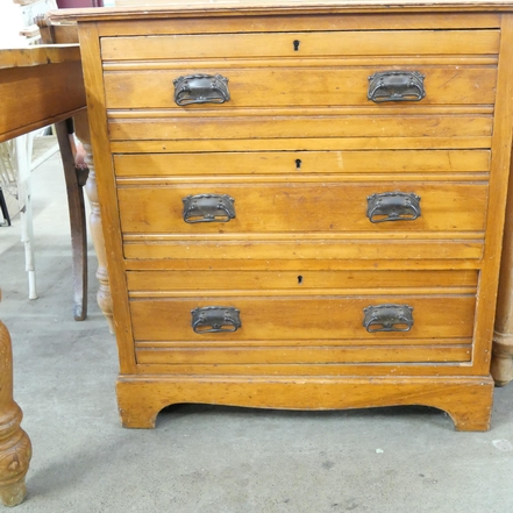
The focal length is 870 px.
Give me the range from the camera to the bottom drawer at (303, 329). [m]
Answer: 1.812 metres
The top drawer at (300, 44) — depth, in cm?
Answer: 162.3 centimetres
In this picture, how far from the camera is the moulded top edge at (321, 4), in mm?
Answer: 1585 millimetres
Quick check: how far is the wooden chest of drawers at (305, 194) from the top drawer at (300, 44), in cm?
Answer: 29.2 centimetres
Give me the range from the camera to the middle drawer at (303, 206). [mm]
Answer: 1718 millimetres
